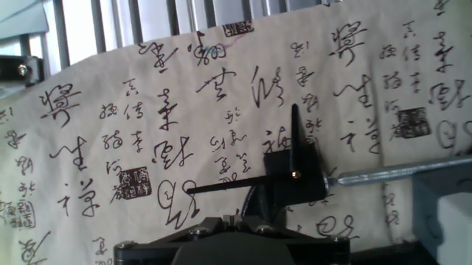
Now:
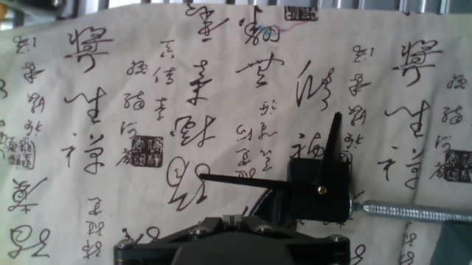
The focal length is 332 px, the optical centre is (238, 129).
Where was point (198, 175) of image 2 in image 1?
[186, 191]
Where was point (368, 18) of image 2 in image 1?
[296, 17]
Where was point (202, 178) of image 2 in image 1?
[190, 193]
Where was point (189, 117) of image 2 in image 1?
[166, 142]
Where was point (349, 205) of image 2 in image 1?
[324, 182]
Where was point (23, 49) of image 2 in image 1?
[3, 120]
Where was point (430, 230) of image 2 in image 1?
[404, 186]
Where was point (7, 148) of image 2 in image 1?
[7, 213]
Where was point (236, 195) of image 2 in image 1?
[225, 200]
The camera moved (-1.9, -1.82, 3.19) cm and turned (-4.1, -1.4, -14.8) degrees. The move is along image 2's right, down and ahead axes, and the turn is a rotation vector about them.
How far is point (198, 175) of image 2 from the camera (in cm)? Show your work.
Same point in image 1: (186, 191)
Lens distortion: small
Without the rotation = (186, 191) rotated by (4.1, 1.4, 14.8) degrees = (184, 153)
Parallax in y = 153 - 175 = -22 px
Pixels from centre = 153 - 129 = 24 px
Depth = (focal length * move down - pixels from centre * move ahead) / parallax = (332 * (-1.82) - 24 * 3.19) / (-22) = (-604.24 - 76.56) / (-22) = -680.8 / (-22) = 30.9 cm
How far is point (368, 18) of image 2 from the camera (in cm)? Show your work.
Same point in image 1: (296, 17)
Lens distortion: small
Without the rotation = (296, 17) rotated by (4.1, 1.4, 14.8) degrees = (337, 10)
Parallax in x = 337 - 368 = -31 px
Pixels from centre = 337 - 238 = 99 px
Depth = (focal length * move right - pixels from centre * move ahead) / parallax = (332 * (-1.9) - 99 * 3.19) / (-31) = (-630.8 - 315.81) / (-31) = -946.61 / (-31) = 30.5 cm
